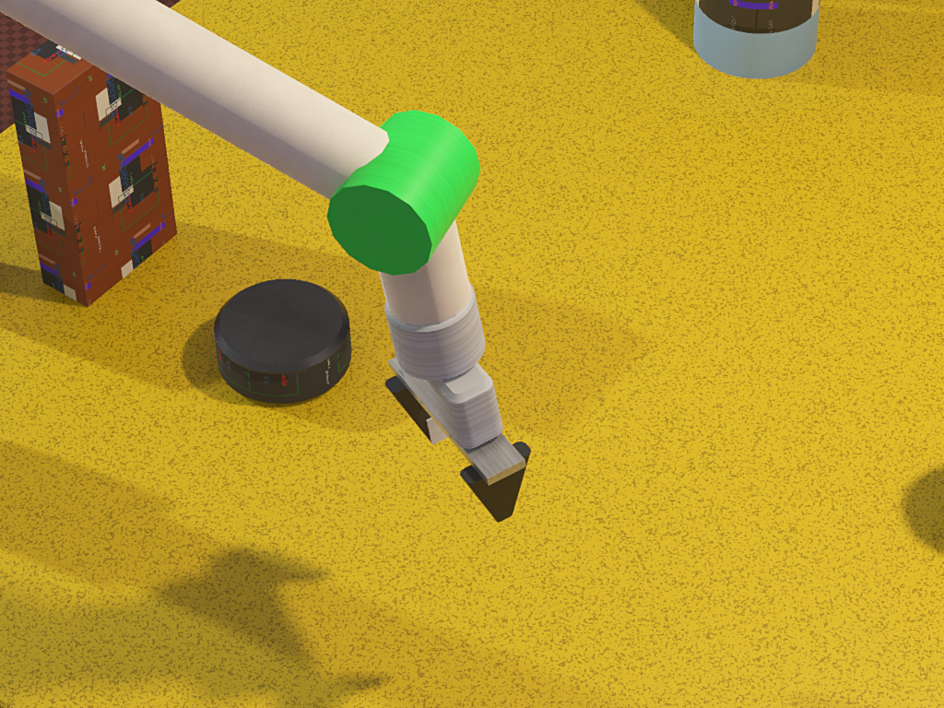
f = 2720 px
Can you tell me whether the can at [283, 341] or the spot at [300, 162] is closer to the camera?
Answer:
the spot at [300, 162]
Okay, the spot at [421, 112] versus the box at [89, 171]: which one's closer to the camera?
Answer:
the spot at [421, 112]
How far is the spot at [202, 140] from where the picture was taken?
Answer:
1.88 meters
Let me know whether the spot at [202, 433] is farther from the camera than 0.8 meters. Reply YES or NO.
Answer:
YES
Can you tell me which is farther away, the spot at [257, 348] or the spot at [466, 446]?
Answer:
the spot at [257, 348]
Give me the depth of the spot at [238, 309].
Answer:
1.71 meters
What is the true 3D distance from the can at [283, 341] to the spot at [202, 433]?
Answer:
0.08 meters
